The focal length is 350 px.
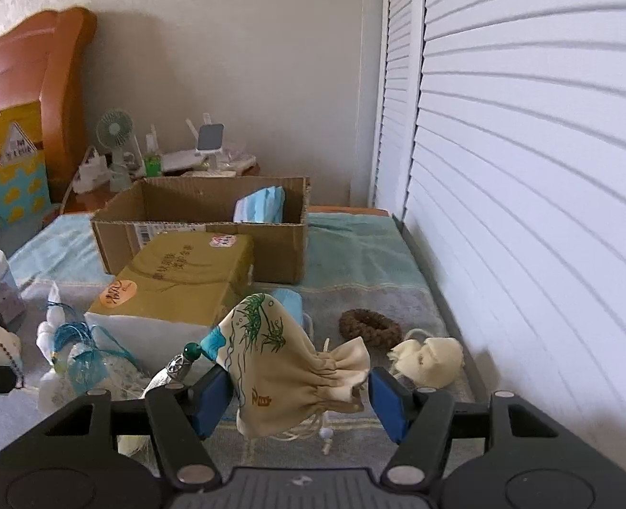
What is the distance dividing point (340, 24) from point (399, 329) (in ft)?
2.98

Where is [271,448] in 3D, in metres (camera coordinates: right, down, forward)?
(-0.024, 0.113, 0.185)

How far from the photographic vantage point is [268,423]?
121 millimetres

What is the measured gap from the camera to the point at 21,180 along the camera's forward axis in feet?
2.25

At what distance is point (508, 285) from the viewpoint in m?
0.23

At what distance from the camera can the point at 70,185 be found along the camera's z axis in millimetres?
788

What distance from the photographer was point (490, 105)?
248 mm

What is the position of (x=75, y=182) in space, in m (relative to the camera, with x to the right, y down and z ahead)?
(-0.637, -0.212, 0.794)

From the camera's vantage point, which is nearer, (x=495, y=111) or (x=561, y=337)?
(x=561, y=337)

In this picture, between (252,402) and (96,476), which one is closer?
(96,476)

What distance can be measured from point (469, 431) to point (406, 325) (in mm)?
209

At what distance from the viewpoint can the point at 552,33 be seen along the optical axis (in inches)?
5.86

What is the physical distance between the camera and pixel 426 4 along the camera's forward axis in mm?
369

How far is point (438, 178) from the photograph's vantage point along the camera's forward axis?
0.38 m

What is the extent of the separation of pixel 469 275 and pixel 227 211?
0.969 ft

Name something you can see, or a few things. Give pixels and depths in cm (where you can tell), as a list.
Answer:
- white louvred doors [553,177]: 17.4 cm
- small cream pouch [433,356]: 21.8 cm
- brown braided ring [369,327]
- beige drawstring pouch [286,368]: 12.8 cm

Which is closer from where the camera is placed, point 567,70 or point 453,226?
point 567,70

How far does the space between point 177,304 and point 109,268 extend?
0.19m
